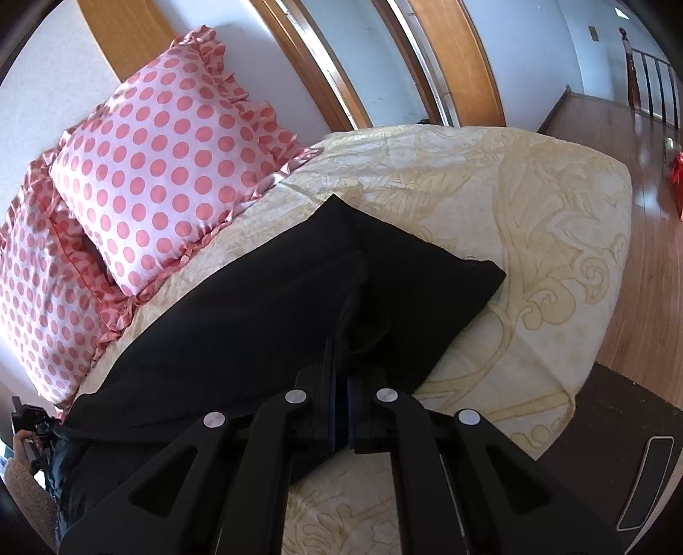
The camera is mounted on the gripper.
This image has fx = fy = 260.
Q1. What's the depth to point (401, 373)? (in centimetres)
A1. 10.8cm

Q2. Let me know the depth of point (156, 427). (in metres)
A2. 0.136m

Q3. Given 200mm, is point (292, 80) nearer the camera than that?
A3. nope

